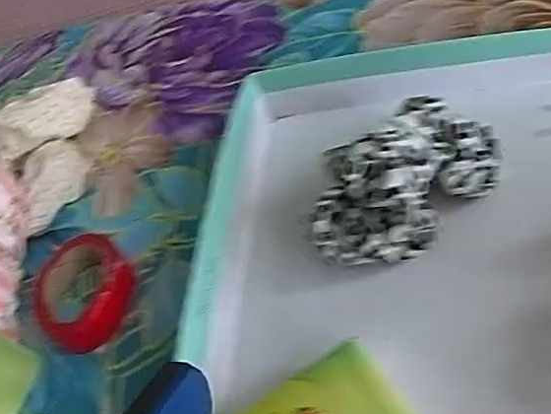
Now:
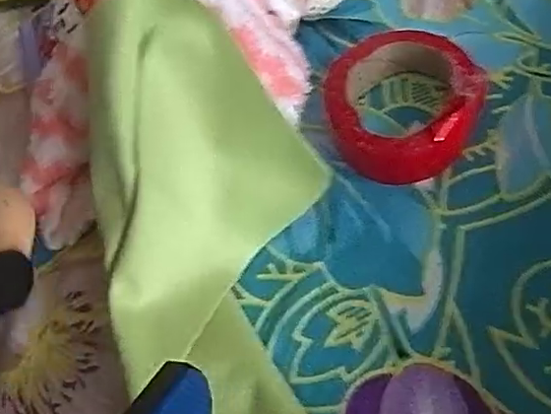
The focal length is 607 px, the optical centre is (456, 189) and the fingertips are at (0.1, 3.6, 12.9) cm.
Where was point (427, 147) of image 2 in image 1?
[88, 325]
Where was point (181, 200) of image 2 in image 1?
out of view
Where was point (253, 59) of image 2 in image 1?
out of view
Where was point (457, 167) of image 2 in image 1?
[120, 331]
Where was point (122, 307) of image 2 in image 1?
out of view
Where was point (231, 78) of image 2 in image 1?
out of view
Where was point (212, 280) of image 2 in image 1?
out of view
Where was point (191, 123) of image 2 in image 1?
out of view
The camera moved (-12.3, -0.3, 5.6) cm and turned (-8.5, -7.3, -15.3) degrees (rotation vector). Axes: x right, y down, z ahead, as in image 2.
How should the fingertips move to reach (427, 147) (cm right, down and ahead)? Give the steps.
Same point in image 1: (88, 325)
Lens distortion: too large to triangulate
Depth by eye ≈ 18.3 cm
Right of the camera = (x - centre x) · depth / focal length = (427 - 456) · 18.3 / 607 = -0.9 cm
Down from the camera = (y - centre y) · depth / focal length = (147 - 189) · 18.3 / 607 = -1.3 cm
Offset = (right, down, depth) - fingertips = (-0.9, -1.3, 18.3) - (0.1, 3.6, 12.9) = (-1.0, -4.9, 5.4) cm
Is that point where the fingertips would close? no
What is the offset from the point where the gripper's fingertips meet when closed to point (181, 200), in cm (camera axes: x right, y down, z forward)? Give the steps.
Same point in image 1: out of view, so can't triangulate
Depth by eye ≈ 16.1 cm
Right of the camera ≈ -7.9 cm
Down from the camera ≈ 0.3 cm
Offset = (right, down, depth) - fingertips = (-7.9, 0.3, 16.1) - (0.1, 3.6, 12.9) = (-8.0, -3.3, 3.2) cm
Is that point where the fingertips would close? no
